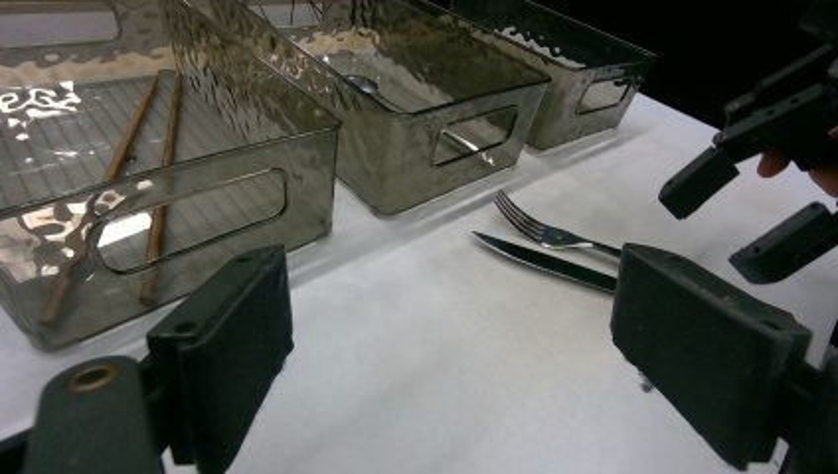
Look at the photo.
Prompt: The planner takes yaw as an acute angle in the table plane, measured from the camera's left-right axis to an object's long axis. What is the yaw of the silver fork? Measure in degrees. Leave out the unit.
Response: 34

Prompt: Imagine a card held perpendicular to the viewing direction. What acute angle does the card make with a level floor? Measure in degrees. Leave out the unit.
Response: 49

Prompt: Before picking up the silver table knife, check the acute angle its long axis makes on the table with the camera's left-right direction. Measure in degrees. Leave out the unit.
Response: 17

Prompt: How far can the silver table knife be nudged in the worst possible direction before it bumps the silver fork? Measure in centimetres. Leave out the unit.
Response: 1.4

